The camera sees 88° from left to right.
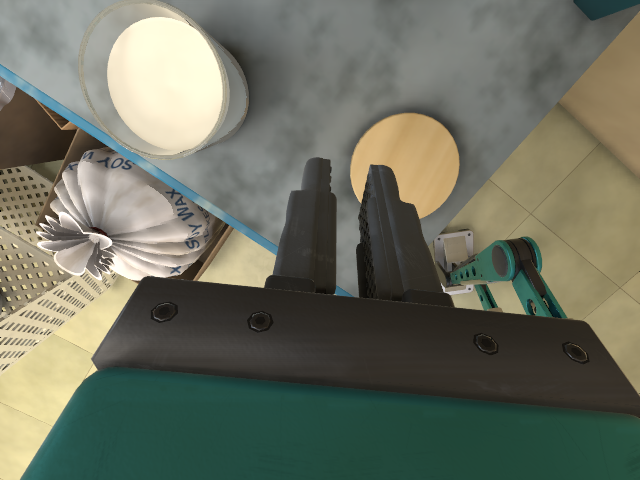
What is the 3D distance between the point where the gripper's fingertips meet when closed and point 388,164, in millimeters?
94

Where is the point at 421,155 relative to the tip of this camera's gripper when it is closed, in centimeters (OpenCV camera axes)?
(5.9, -3.6, 7.9)

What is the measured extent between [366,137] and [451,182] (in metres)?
0.069

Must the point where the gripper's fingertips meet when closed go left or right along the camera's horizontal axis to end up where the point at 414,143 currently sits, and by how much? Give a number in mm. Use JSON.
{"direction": "right", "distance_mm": 53}

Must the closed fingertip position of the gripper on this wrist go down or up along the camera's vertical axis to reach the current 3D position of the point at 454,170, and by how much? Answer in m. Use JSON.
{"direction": "up", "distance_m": 0.026}

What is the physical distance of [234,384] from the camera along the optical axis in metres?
0.052

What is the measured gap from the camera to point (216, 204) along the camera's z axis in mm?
255

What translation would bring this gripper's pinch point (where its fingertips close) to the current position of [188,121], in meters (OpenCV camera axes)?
(-0.086, -0.044, 0.037)

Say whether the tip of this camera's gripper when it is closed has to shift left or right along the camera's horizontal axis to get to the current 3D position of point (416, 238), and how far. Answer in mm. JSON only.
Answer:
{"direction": "right", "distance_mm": 19}

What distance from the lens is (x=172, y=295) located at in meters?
0.065

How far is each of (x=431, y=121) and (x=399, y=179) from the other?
0.043 m

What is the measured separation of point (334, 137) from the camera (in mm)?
238

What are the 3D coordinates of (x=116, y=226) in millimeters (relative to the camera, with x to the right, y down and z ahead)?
(-376, -25, 613)

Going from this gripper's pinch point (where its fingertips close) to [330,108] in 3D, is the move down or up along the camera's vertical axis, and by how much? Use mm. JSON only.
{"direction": "up", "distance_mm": 68}

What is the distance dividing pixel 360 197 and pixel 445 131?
7.2 cm

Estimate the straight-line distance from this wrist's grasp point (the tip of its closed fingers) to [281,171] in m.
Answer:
0.107

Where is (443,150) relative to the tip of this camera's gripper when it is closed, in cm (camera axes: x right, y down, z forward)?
(7.4, -3.9, 7.8)

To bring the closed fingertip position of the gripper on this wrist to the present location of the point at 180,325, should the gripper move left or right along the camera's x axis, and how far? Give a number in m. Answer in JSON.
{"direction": "left", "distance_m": 0.037}

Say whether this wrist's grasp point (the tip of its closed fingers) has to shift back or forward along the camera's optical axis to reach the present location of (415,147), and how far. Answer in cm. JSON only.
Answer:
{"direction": "forward", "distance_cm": 7.8}

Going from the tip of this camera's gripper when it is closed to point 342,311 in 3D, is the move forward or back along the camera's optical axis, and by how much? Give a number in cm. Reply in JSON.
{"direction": "back", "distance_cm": 8.5}
